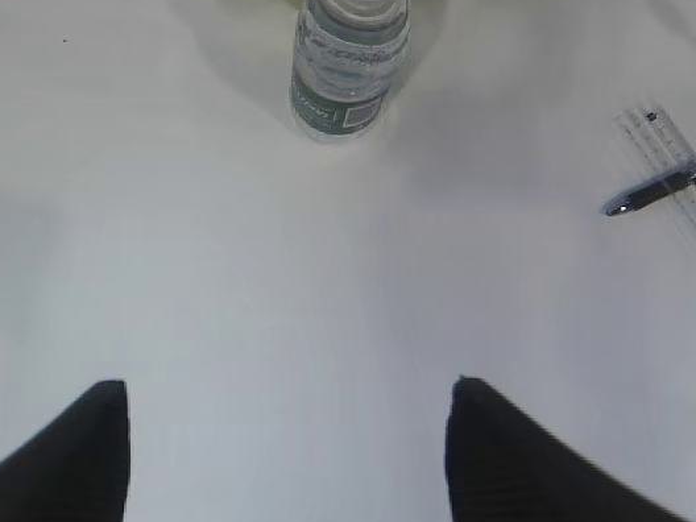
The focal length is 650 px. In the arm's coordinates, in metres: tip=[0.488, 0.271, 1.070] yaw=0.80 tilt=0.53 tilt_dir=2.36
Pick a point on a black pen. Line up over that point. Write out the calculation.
Black pen: at (671, 183)
Spot straight below the gripper: (278, 382)
Offset right in the picture ≈ 0.258 m
Offset up in the picture ≈ 0.131 m
Picture right, in the arm's axes = (cos(yaw), sin(yaw)) = (cos(0.80), sin(0.80)) = (0.697, 0.717)
Picture up, in the arm's axes = (-sin(yaw), cos(yaw)) = (-0.717, 0.697)
Move = offset right · picture right + offset up · picture up = 0.258 · (0.697, 0.717) + 0.131 · (-0.717, 0.697) = (0.086, 0.276) m
New position = tip + move = (0.488, 0.271) + (0.086, 0.276) = (0.574, 0.547) m
Length of the move = √(0.086² + 0.276²) = 0.289 m
Already lined up (within 0.02 m)? 0.289 ≥ 0.02, so no
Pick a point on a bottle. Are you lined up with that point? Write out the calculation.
Bottle: at (351, 36)
Spot straight below the gripper: (278, 382)
Offset right in the picture ≈ 0.034 m
Offset up in the picture ≈ 0.165 m
Picture right, in the arm's axes = (cos(yaw), sin(yaw)) = (cos(0.80), sin(0.80)) = (0.697, 0.717)
Picture up, in the arm's axes = (-sin(yaw), cos(yaw)) = (-0.717, 0.697)
Move = offset right · picture right + offset up · picture up = 0.034 · (0.697, 0.717) + 0.165 · (-0.717, 0.697) = (-0.095, 0.139) m
New position = tip + move = (0.488, 0.271) + (-0.095, 0.139) = (0.393, 0.410) m
Length of the move = √((-0.095)² + 0.139²) = 0.168 m
Lined up (within 0.02 m)? 0.168 ≥ 0.02, so no
